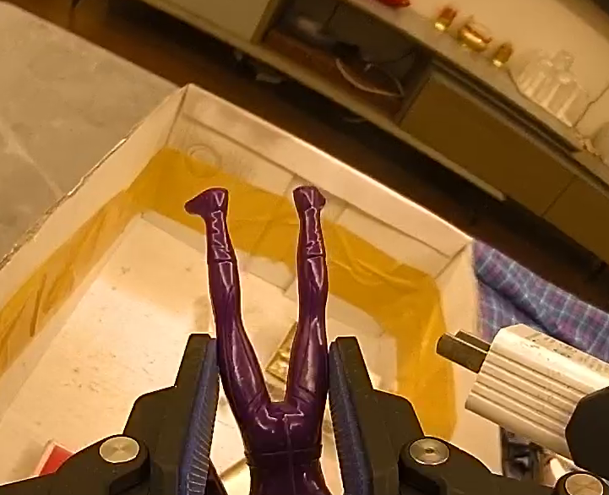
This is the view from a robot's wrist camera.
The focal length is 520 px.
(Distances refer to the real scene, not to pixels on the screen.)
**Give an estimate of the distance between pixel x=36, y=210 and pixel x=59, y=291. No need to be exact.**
12 centimetres

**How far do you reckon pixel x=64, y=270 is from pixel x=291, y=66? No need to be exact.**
138 centimetres

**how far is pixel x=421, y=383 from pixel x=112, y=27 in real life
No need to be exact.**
161 centimetres

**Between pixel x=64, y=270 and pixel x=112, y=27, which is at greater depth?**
pixel x=112, y=27

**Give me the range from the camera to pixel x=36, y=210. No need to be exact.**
35 centimetres

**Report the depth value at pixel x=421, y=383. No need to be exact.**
34 centimetres

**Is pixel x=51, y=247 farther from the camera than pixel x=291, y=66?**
nope

